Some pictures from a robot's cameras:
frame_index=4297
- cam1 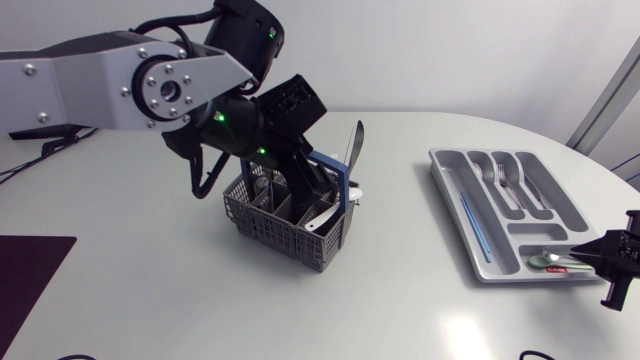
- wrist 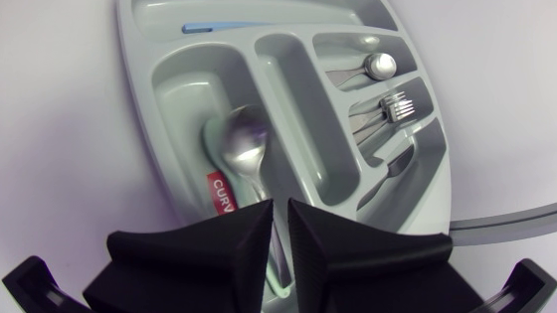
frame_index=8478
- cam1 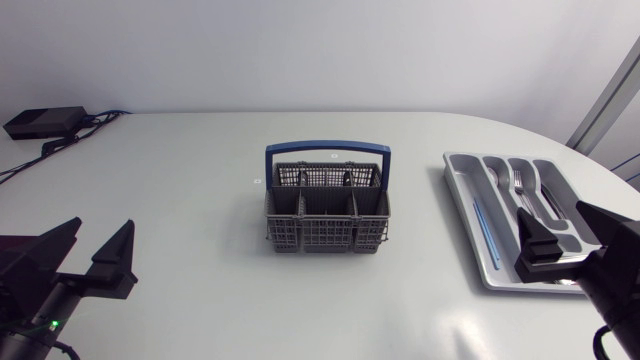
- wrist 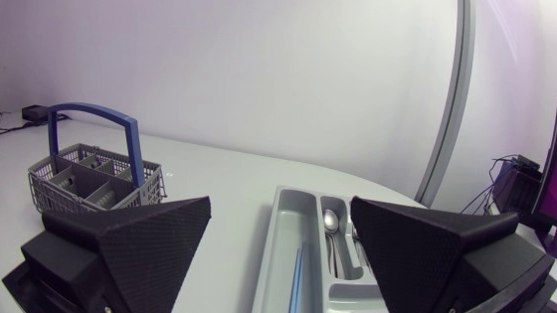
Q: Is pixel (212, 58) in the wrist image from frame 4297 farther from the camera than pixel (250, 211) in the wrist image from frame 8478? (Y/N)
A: N
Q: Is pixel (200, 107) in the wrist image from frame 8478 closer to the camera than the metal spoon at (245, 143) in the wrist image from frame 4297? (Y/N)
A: N
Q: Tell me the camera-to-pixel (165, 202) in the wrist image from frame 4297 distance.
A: 12.5 centimeters
